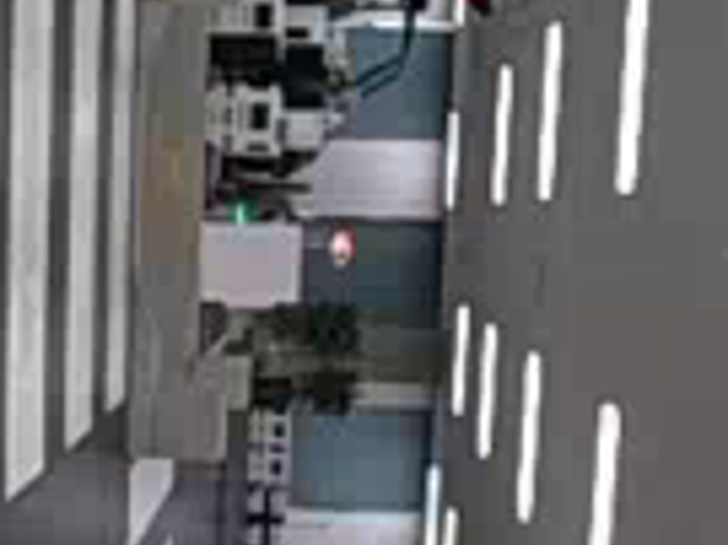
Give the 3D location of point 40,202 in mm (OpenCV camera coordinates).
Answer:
(-1249, -272, 4400)

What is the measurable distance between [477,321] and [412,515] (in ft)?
12.45

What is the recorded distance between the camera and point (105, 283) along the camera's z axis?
5.78 metres

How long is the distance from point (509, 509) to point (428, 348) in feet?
17.72

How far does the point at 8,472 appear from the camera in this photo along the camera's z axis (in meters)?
4.04

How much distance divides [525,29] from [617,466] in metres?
4.87

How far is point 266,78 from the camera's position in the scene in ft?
30.82

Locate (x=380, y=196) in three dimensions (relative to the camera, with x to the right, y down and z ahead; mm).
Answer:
(135, -913, 14737)

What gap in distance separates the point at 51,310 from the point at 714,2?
3093mm

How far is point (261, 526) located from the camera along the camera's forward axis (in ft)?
49.30

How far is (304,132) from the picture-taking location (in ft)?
33.45

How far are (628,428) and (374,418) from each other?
8.88m

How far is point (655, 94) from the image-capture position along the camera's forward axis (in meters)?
6.21

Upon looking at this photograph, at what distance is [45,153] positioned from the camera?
4.44m

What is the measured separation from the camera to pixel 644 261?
244.73 inches

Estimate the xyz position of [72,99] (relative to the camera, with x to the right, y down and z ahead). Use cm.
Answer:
(-124.6, -73.8, 491.2)

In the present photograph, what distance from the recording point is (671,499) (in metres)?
5.45

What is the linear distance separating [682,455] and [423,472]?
9.75m
